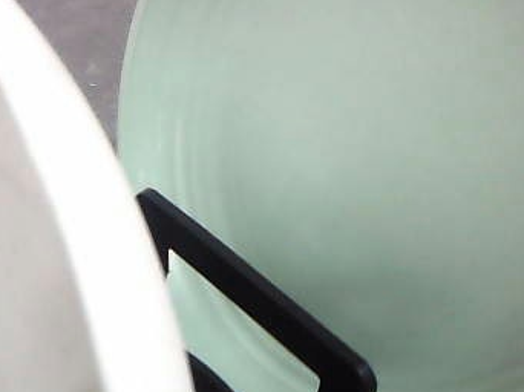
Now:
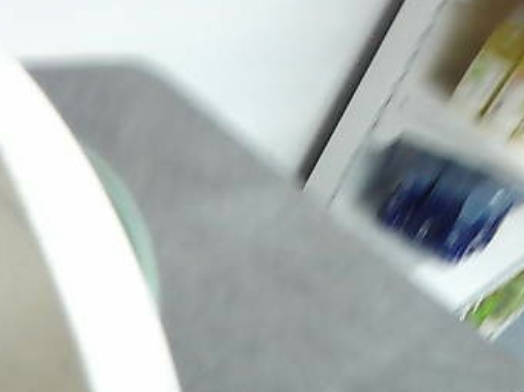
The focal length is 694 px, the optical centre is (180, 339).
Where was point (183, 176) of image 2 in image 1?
out of view
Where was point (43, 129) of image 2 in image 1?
moved
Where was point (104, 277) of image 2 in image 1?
moved
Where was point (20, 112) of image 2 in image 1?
moved
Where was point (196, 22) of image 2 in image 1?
out of view
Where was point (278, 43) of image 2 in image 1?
out of view
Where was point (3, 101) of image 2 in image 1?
moved
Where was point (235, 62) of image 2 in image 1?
out of view
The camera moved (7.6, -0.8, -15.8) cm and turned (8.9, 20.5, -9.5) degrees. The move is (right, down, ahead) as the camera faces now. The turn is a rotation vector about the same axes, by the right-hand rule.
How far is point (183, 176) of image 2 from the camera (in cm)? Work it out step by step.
Same point in image 1: out of view, so can't triangulate
Depth ≈ 80.3 cm
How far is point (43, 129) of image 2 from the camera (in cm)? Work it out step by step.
Same point in image 1: it moved, so can't triangulate
Depth ≈ 8.6 cm
